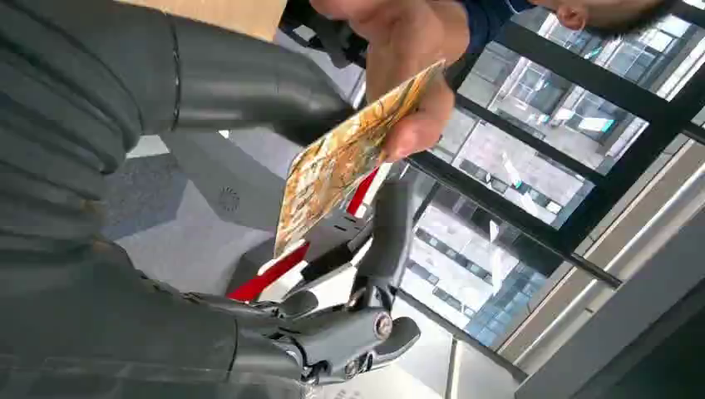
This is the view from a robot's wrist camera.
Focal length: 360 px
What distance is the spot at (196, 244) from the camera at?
240.3 cm
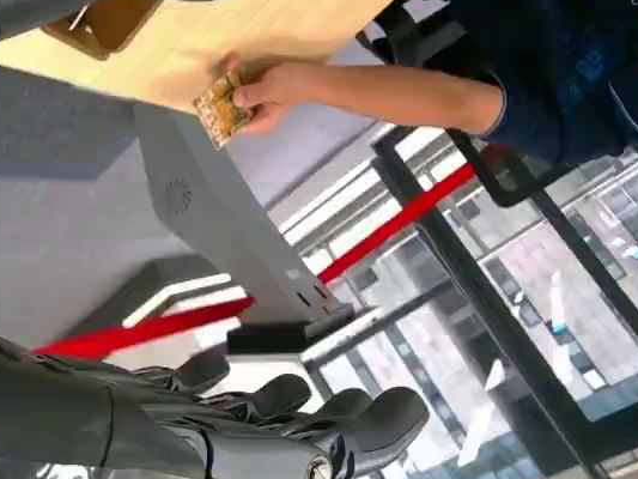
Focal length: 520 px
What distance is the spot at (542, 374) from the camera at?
284.5 cm
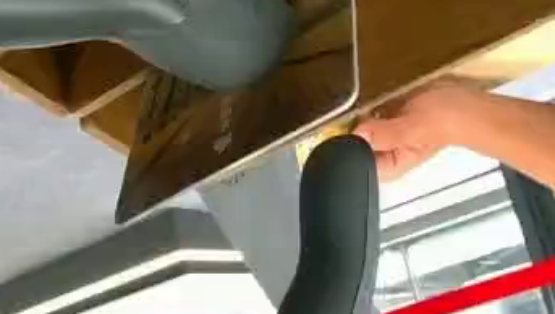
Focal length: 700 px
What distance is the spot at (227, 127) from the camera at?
13.6 cm
